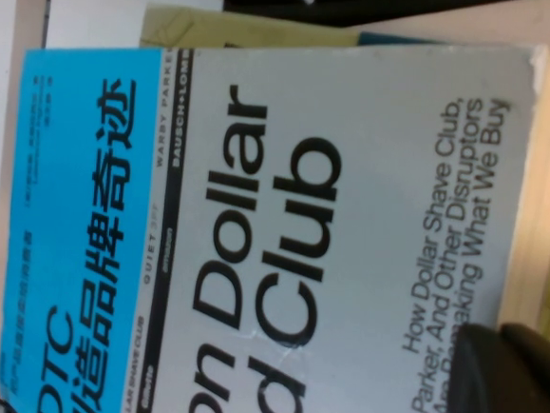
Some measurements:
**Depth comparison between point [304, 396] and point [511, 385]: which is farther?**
point [304, 396]

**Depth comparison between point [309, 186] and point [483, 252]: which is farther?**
point [309, 186]

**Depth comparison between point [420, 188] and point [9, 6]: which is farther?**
point [9, 6]

